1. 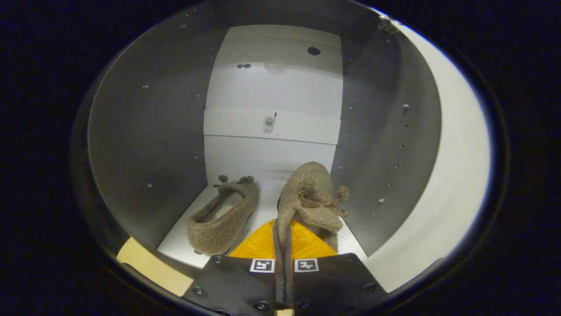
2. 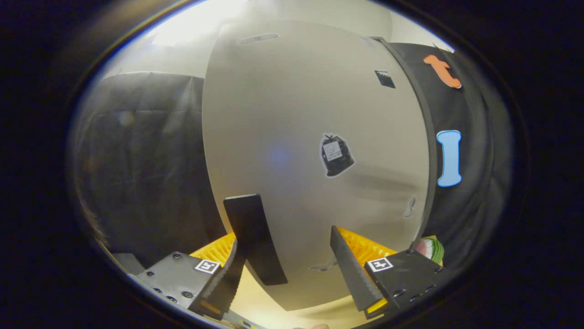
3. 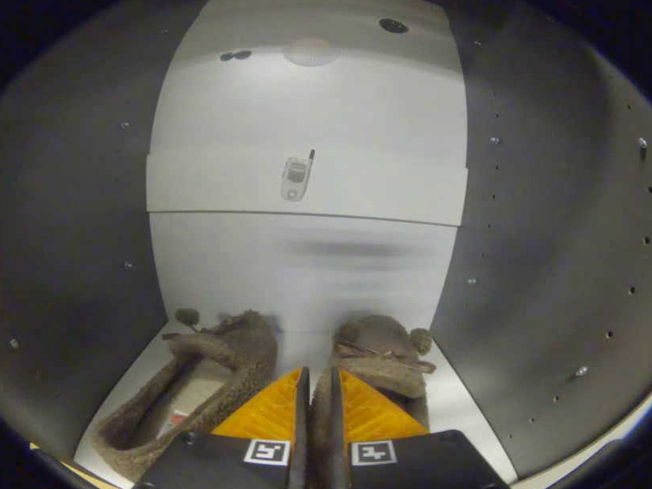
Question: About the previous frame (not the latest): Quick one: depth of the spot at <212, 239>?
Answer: 0.706 m.

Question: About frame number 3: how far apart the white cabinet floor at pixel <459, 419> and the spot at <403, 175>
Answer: 0.277 m.

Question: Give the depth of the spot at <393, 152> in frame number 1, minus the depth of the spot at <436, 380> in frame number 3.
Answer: -0.054 m.

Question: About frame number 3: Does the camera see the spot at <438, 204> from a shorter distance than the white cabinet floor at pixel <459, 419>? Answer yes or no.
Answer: No.

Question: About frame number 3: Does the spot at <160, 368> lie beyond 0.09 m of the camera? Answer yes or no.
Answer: Yes.

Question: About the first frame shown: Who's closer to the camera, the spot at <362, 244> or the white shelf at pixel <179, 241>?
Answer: The white shelf at pixel <179, 241>.

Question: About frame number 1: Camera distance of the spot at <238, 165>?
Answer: 0.364 m.

